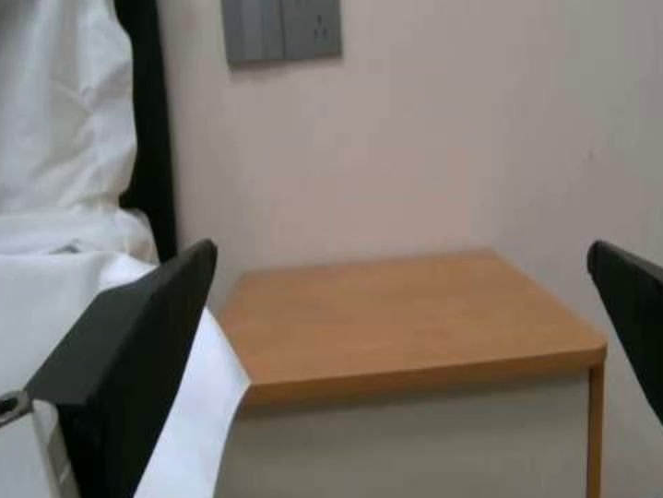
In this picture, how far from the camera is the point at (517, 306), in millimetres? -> Roughly 475 millimetres from the viewpoint.
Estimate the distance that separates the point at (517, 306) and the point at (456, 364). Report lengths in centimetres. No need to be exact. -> About 14 centimetres.
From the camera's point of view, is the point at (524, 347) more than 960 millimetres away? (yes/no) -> No
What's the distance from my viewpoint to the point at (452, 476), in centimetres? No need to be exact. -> It's 40 centimetres away.
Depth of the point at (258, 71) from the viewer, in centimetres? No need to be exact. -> Roughly 67 centimetres from the viewpoint.
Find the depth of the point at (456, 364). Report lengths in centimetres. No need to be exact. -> 37 centimetres.
